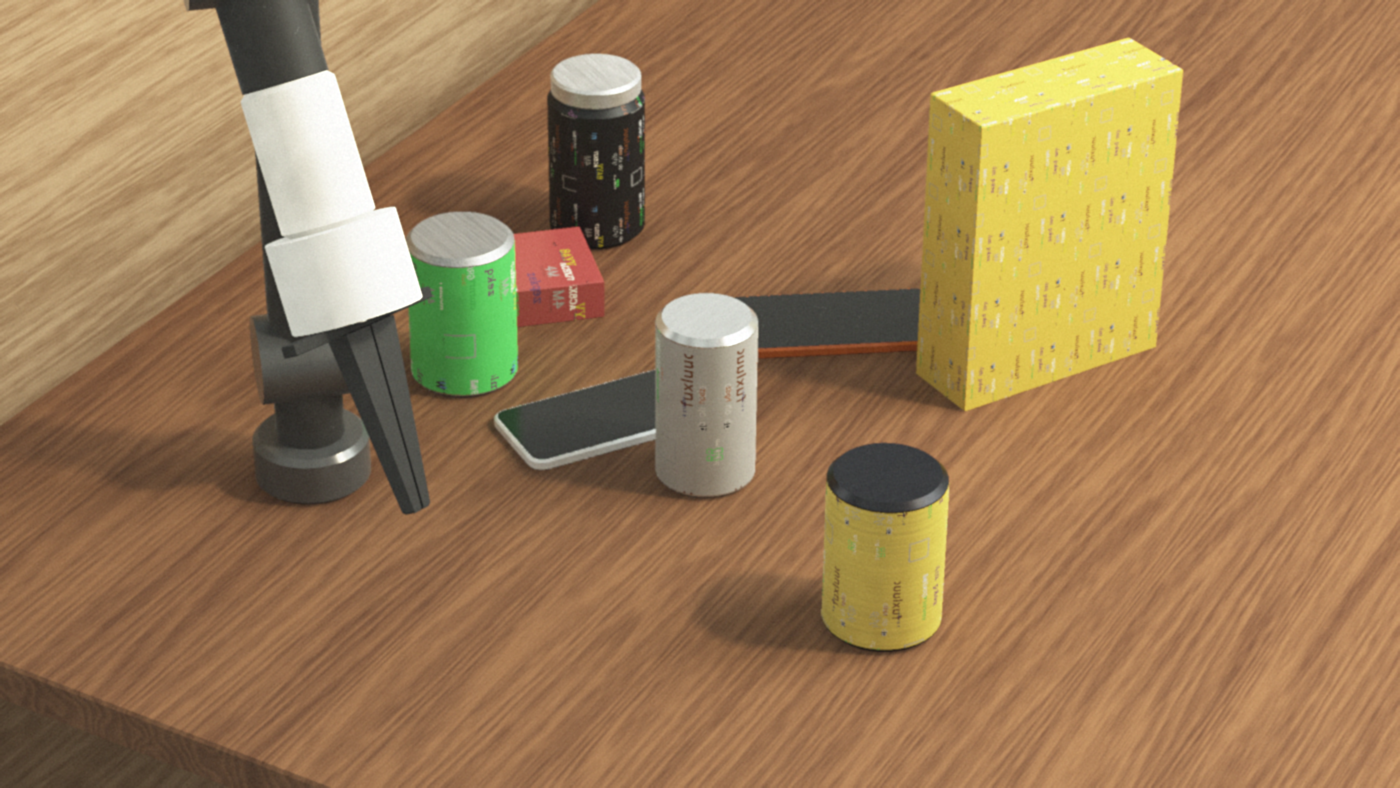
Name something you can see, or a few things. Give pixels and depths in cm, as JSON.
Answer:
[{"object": "box", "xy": [556, 278], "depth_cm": 225.2}, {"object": "jar", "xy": [597, 149], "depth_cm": 230.0}]

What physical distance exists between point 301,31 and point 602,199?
2.540 ft

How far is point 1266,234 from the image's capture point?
2.379 m

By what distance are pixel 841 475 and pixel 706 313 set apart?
0.189 metres

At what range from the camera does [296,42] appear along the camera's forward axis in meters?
1.557

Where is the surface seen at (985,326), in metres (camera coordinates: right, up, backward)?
(0.193, 0.046, -2.133)

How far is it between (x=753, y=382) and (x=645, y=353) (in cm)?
19.9

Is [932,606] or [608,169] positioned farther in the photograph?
[608,169]

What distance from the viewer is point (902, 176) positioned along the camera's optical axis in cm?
245.3

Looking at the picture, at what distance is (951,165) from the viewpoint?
6.856 feet

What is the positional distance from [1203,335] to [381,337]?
835 mm

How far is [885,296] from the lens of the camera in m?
2.278

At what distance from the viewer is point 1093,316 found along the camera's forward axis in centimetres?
218.6

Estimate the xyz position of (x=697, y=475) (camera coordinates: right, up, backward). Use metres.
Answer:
(-0.002, -0.053, -2.054)

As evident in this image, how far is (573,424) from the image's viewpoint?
2.128 m

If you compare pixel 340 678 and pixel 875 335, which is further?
pixel 875 335

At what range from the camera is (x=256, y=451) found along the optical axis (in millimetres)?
2055

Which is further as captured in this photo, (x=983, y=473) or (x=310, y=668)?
(x=983, y=473)
